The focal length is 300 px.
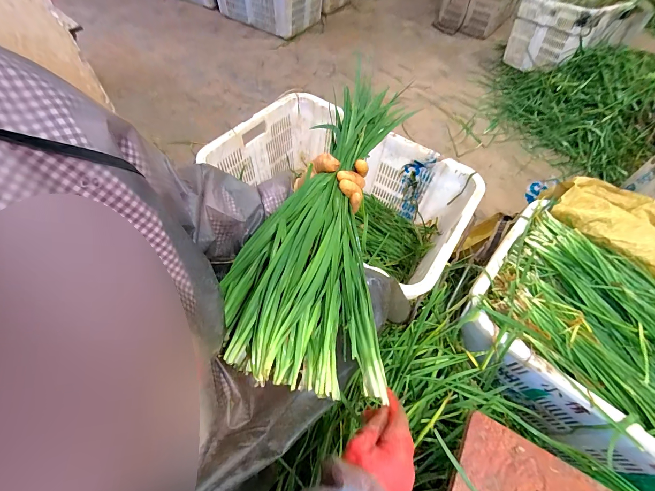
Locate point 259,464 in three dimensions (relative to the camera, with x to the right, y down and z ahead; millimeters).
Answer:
(-85, 274, 373)

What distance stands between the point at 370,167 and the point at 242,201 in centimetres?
67.0

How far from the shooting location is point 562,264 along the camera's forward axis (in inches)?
27.13

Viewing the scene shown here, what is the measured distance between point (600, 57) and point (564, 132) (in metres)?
0.526

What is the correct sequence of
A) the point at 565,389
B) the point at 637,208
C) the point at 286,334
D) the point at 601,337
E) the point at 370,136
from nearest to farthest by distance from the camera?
the point at 286,334 < the point at 370,136 < the point at 565,389 < the point at 601,337 < the point at 637,208

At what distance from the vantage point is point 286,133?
1.018 m

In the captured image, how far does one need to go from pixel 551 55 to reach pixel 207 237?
2.229 m

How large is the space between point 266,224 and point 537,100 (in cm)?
191.2

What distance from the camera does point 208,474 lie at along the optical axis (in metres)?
0.322

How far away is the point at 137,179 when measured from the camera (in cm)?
23.1

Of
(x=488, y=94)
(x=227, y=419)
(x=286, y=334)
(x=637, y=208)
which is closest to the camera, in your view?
(x=286, y=334)

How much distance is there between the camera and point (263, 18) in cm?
186.6

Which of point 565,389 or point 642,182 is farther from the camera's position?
point 642,182

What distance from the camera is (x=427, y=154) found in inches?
34.84

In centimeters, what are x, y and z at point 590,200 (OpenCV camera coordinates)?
(68.7, -11.8, 77.9)

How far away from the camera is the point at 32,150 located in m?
0.182

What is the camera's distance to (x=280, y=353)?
1.149 feet

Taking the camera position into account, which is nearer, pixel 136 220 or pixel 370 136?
pixel 136 220

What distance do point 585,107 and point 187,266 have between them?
209.5 cm

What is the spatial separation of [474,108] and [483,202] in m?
0.653

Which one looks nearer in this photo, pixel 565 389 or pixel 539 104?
pixel 565 389

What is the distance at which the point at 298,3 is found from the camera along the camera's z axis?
1838 millimetres

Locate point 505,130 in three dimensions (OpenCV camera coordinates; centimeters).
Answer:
(95.2, -61.7, 159.5)
